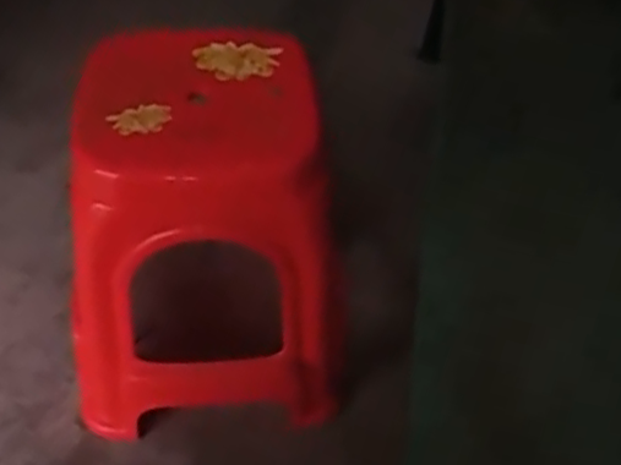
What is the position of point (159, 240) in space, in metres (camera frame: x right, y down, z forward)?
(-0.169, 0.009, 0.872)

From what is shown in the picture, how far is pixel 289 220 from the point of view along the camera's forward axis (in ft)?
2.851

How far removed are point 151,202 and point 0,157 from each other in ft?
2.722

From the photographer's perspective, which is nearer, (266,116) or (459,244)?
(266,116)

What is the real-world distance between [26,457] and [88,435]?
99mm

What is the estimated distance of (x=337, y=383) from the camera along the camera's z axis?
3.748 ft

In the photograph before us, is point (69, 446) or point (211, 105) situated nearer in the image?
point (211, 105)

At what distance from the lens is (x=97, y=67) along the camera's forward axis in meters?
0.937

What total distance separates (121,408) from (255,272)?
0.334 meters

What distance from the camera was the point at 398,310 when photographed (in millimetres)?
1198

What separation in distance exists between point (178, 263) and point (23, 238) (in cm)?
27.0

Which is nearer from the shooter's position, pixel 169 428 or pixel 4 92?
pixel 169 428

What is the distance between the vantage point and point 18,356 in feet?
3.908

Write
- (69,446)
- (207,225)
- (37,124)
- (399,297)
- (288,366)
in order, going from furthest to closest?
(37,124) > (399,297) > (69,446) > (288,366) > (207,225)

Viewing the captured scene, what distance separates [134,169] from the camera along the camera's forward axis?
0.833 metres

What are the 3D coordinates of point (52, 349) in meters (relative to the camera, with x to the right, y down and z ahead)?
(-0.394, 0.178, 1.183)

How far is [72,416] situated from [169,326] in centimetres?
27.6

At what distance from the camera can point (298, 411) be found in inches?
44.12

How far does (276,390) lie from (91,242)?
306 mm

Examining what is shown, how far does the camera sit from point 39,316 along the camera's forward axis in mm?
1230

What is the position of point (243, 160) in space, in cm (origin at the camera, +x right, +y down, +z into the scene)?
(-7.8, -8.3, 89.6)

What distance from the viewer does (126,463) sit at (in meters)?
1.060

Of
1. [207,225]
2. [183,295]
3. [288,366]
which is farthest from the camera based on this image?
[183,295]
